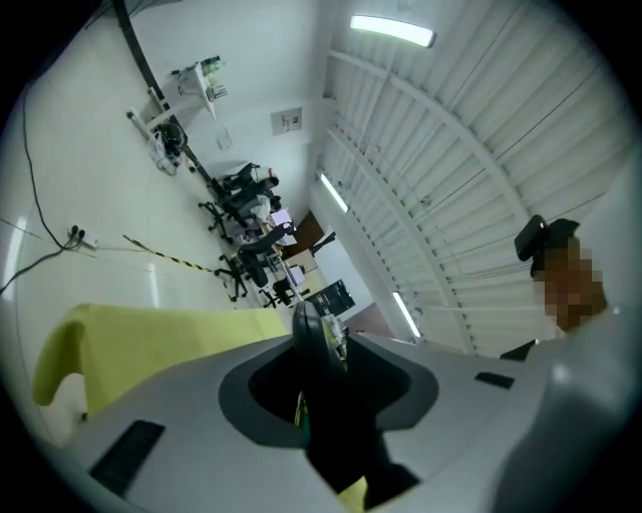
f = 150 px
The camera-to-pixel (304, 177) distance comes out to 3.94 metres.
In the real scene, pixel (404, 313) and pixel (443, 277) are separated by 1.18 metres, point to point.
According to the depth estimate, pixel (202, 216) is 1.75 metres from the camera.
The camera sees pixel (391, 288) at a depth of 3.52 metres.
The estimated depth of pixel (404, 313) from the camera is 2.87 metres.
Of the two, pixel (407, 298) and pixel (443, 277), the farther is pixel (407, 298).
